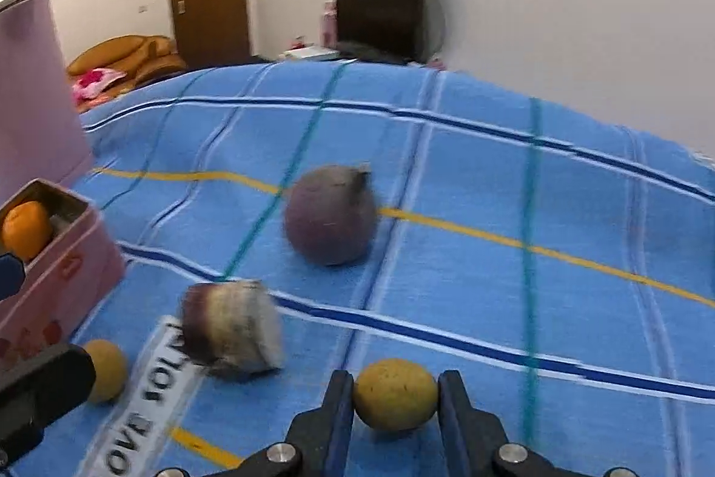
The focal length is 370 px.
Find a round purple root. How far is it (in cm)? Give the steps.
Position in the image: (331, 215)
Opposite edges: (331, 164), (331, 266)
Size in the image = 266 - 164 = 102 px
Real size ≈ 5.0 cm
Depth = focal length × real size / size in the image = 370 × 5.0 / 102 = 18.1 cm
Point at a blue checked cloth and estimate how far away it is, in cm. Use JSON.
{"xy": [601, 257], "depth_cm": 20.1}
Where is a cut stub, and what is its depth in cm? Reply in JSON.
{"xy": [231, 326], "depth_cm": 12.6}
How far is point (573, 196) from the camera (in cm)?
21.4
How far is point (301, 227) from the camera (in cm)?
17.1
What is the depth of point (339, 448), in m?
0.088
